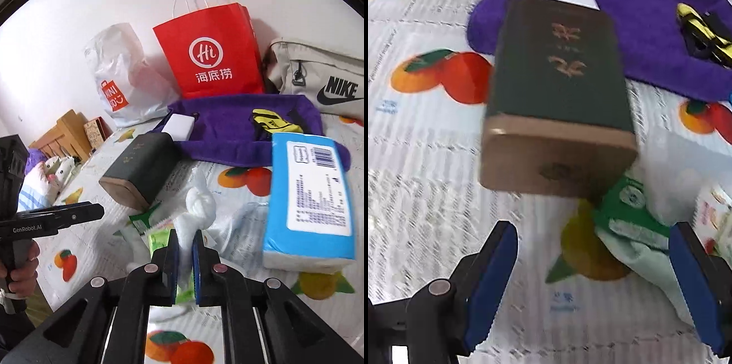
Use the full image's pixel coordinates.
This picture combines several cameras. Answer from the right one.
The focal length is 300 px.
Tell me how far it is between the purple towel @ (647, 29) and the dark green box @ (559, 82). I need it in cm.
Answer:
22.1 cm
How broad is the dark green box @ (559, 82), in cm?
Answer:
7.4 cm
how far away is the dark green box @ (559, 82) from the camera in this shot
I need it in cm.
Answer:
15.4 cm
